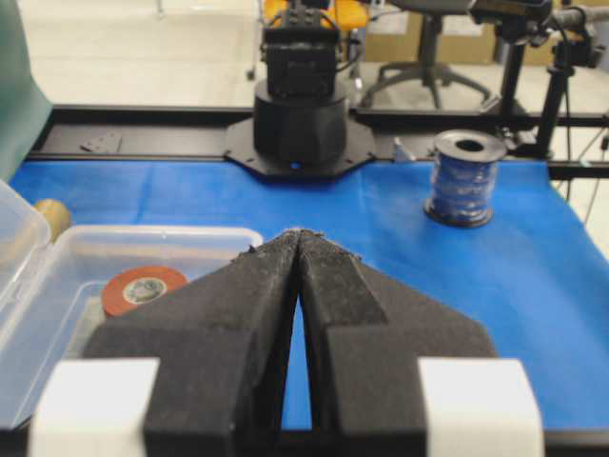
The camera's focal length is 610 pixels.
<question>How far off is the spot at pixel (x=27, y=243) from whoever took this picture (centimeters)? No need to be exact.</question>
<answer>52 centimeters from the camera.</answer>
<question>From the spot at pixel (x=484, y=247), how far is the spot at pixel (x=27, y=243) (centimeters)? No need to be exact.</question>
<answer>It's about 42 centimeters.</answer>
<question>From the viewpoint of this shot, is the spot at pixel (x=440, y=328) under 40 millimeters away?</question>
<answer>no</answer>
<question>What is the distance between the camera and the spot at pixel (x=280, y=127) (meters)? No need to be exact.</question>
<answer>The spot at pixel (x=280, y=127) sits about 0.69 meters away.</answer>
